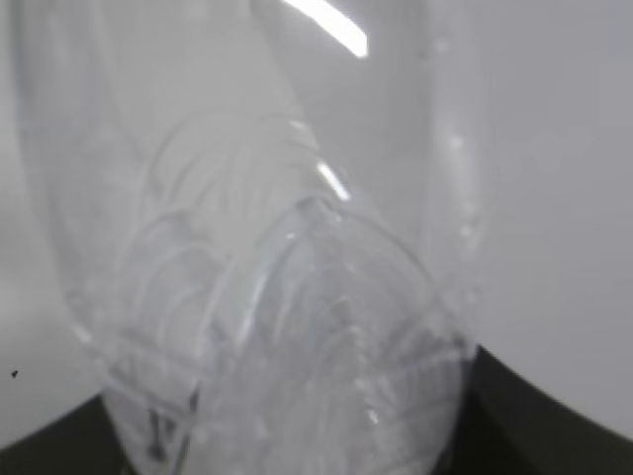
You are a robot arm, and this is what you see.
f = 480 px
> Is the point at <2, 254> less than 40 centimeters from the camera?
yes
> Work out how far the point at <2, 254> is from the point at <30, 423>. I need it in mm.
roughly 67 millimeters
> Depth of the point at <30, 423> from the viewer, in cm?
Roughly 19.2 centimeters from the viewpoint.
